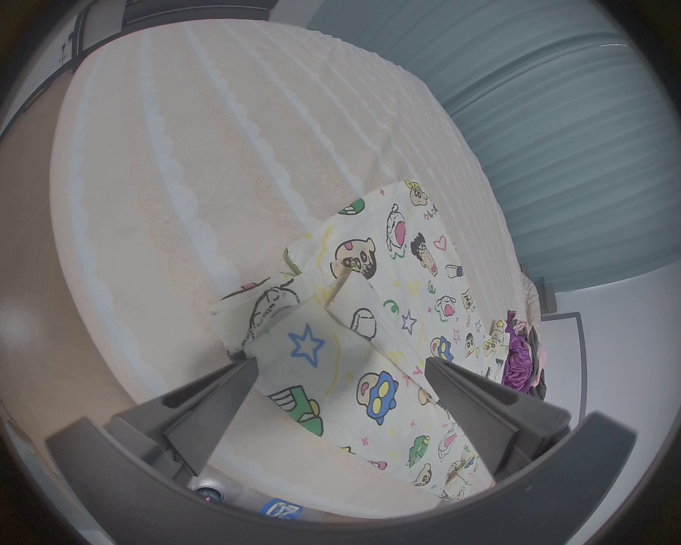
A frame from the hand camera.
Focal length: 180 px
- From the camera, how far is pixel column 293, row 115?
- Maybe 16.1 cm.
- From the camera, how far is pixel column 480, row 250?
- Maybe 39.8 cm.
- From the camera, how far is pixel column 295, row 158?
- Maybe 15.2 cm.
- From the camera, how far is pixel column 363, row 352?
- Maybe 13.7 cm.
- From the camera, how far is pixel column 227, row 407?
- Maybe 6.1 cm.
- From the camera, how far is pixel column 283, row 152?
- Maybe 14.5 cm.
